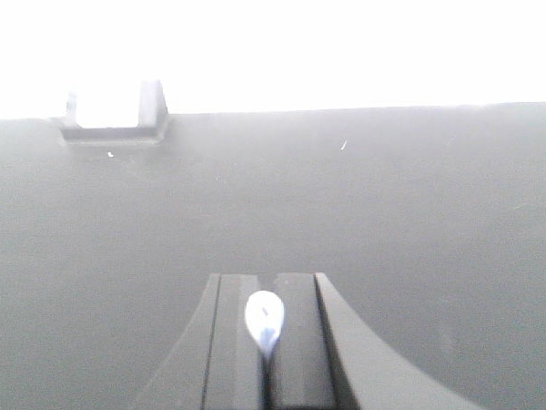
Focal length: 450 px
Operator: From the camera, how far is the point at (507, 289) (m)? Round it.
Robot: 0.45 meters
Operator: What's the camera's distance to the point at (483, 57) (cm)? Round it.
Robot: 70 centimeters
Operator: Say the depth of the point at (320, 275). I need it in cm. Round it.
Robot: 12 centimeters
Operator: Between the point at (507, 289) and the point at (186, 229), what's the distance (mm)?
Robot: 342 millimeters
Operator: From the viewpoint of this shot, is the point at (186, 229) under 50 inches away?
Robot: yes
